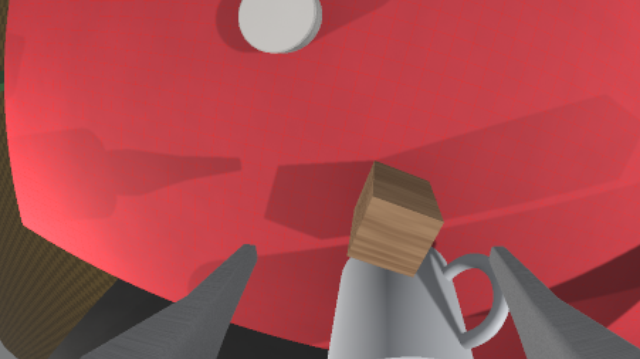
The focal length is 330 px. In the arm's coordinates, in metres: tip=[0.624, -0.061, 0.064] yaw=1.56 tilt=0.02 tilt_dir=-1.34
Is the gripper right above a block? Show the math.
Block: pixel (395, 220)
Where the gripper would land: (376, 153)
Offset right in the picture ~ 0.009 m
Offset up in the picture ~ -0.018 m
Picture right, in the arm's axes = (cos(yaw), sin(yaw)) = (cos(1.56), sin(1.56)) = (0.011, 1.000)
Picture up, in the arm's axes = (-sin(yaw), cos(yaw)) = (-1.000, 0.011)
Move = offset right * picture right + offset up * picture up = 0.009 * (0.011, 1.000) + (-0.018) * (-1.000, 0.011) = (0.018, 0.009) m
Target = tip + move = (0.624, -0.061) + (0.018, 0.009) = (0.642, -0.052) m
Distance to move = sqrt(0.018**2 + 0.009**2) = 0.02012 m
Lined up (within 0.02 m)? 0.02012 >= 0.02, so no
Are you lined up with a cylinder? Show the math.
Cylinder: pixel (280, 14)
Where the gripper would land: (376, 153)
Offset right in the picture ~ -0.054 m
Offset up in the picture ~ 0.087 m
Picture right, in the arm's axes = (cos(yaw), sin(yaw)) = (cos(1.56), sin(1.56)) = (0.011, 1.000)
Picture up, in the arm's axes = (-sin(yaw), cos(yaw)) = (-1.000, 0.011)
Move = offset right * picture right + offset up * picture up = -0.054 * (0.011, 1.000) + 0.087 * (-1.000, 0.011) = (-0.088, -0.053) m
Target = tip + move = (0.624, -0.061) + (-0.088, -0.053) = (0.536, -0.114) m
Distance to move = sqrt((-0.088)**2 + (-0.053)**2) = 0.103 m
Lined up (within 0.02 m)? 0.103 >= 0.02, so no
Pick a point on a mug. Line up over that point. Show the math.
Mug: pixel (405, 331)
Where the gripper would land: (376, 153)
Offset right in the picture ~ 0.016 m
Offset up in the picture ~ -0.063 m
Picture right, in the arm's axes = (cos(yaw), sin(yaw)) = (cos(1.56), sin(1.56)) = (0.011, 1.000)
Picture up, in the arm's axes = (-sin(yaw), cos(yaw)) = (-1.000, 0.011)
Move = offset right * picture right + offset up * picture up = 0.016 * (0.011, 1.000) + (-0.063) * (-1.000, 0.011) = (0.063, 0.015) m
Target = tip + move = (0.624, -0.061) + (0.063, 0.015) = (0.687, -0.046) m
Distance to move = sqrt(0.063**2 + 0.015**2) = 0.065 m
Already lined up (within 0.02 m)? 0.065 >= 0.02, so no
